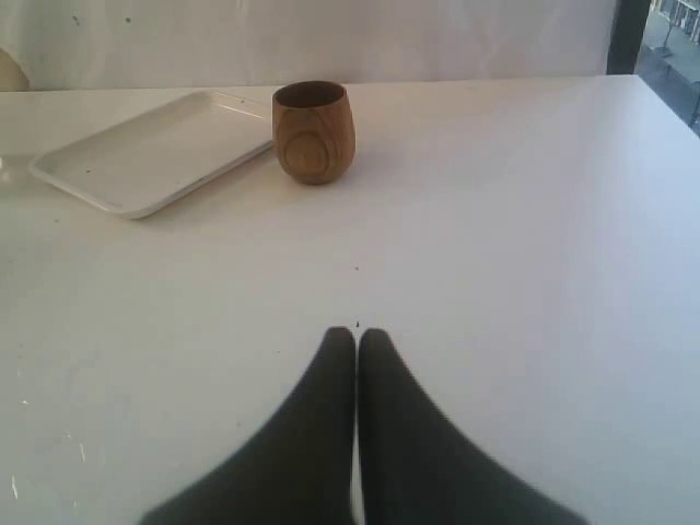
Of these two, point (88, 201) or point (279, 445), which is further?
point (88, 201)

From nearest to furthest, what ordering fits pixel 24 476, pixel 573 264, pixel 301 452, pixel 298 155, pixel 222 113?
1. pixel 301 452
2. pixel 24 476
3. pixel 573 264
4. pixel 298 155
5. pixel 222 113

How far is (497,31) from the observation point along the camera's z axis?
63.6 centimetres

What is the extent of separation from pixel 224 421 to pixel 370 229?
0.190 meters

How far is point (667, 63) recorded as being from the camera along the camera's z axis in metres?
2.181

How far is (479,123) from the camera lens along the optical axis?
57.0 cm

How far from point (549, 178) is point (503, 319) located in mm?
187

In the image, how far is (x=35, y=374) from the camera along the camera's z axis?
319 millimetres

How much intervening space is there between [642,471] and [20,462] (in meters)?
0.298

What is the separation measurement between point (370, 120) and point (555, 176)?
0.701 ft

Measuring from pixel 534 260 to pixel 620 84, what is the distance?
0.370m

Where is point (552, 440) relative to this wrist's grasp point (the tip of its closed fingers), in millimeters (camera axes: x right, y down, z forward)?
(97, 63, 142)

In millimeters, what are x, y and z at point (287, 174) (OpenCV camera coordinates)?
(-57, -61, 503)

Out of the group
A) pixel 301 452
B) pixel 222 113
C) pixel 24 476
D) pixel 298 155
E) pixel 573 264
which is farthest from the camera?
pixel 222 113

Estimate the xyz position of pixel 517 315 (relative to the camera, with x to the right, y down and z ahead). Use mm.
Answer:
(104, 47, 333)

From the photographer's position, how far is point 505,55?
0.652 meters

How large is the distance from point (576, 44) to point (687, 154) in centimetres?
22.2

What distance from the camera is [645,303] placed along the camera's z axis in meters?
0.335

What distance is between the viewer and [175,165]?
1.721ft

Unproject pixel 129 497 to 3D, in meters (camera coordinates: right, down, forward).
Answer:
(-0.102, 0.120, 0.253)

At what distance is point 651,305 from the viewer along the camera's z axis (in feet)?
1.092

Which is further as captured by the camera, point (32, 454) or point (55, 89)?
point (55, 89)

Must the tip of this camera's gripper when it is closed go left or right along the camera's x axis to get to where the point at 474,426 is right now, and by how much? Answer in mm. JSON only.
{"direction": "right", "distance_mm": 61}

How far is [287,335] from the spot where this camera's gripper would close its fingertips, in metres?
0.217

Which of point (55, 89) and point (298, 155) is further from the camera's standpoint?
point (55, 89)

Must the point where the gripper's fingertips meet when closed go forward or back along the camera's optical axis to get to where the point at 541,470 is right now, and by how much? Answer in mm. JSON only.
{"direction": "forward", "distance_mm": 130}

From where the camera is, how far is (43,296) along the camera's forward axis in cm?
37.8
